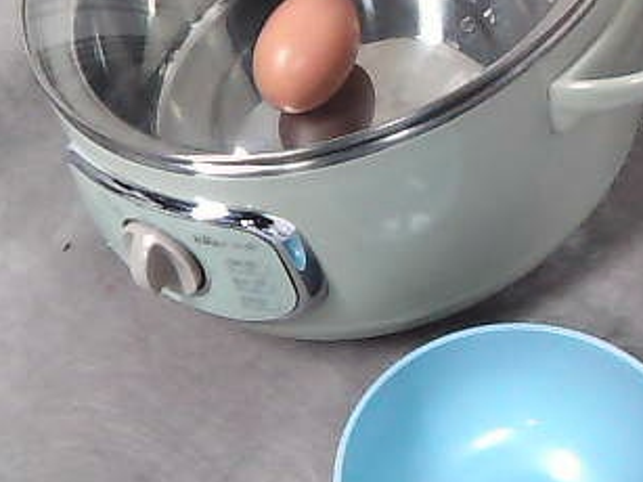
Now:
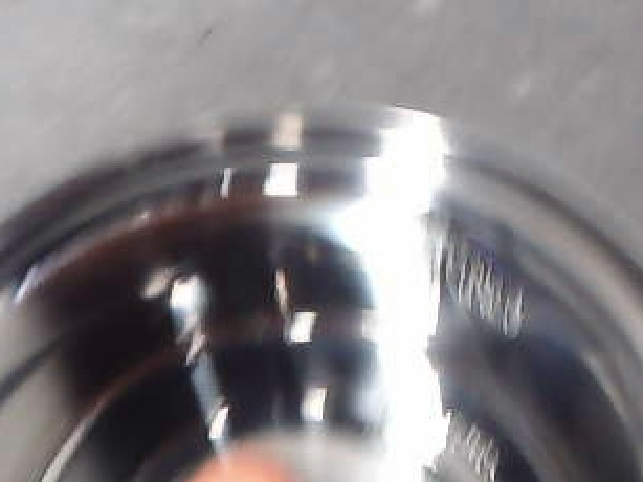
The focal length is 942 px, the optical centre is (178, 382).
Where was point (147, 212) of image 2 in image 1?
out of view
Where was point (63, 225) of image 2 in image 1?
out of view
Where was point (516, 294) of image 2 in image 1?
out of view
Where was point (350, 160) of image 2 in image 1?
out of view
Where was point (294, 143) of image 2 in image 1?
out of view
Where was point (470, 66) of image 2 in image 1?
out of view
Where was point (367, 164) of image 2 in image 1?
out of view
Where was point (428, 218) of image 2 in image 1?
out of view
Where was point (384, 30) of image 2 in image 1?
out of view
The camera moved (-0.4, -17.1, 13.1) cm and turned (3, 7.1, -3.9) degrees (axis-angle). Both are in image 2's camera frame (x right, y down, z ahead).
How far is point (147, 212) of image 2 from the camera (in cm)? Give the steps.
Same point in image 1: out of view, so can't triangulate
Depth: about 30.0 cm
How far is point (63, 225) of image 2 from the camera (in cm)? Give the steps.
Same point in image 1: out of view, so can't triangulate
Depth: about 29.7 cm
